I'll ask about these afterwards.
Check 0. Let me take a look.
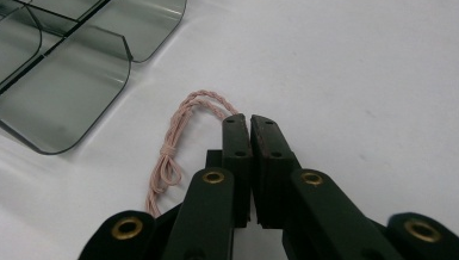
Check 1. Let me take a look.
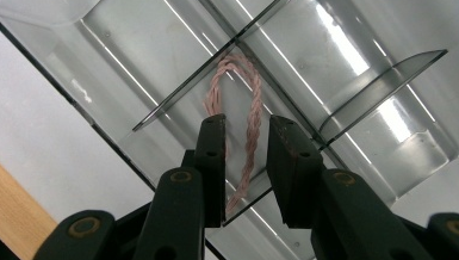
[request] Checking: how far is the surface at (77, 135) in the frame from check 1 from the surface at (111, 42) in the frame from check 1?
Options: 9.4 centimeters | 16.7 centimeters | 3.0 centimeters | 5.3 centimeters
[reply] 5.3 centimeters
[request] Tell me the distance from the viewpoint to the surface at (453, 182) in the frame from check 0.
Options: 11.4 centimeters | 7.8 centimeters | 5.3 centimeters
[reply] 11.4 centimeters
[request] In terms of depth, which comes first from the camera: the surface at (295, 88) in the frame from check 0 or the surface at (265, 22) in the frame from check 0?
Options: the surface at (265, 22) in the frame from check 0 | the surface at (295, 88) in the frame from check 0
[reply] the surface at (295, 88) in the frame from check 0
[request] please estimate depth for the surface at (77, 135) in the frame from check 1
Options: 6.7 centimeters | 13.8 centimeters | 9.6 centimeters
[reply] 13.8 centimeters
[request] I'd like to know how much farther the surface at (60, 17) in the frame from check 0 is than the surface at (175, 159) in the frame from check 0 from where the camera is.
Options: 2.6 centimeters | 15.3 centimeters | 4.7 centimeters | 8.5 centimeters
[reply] 4.7 centimeters
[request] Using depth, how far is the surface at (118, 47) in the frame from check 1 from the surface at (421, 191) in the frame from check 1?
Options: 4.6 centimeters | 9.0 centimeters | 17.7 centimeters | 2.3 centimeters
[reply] 17.7 centimeters
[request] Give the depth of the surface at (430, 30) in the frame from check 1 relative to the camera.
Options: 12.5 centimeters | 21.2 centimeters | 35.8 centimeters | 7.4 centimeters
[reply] 12.5 centimeters
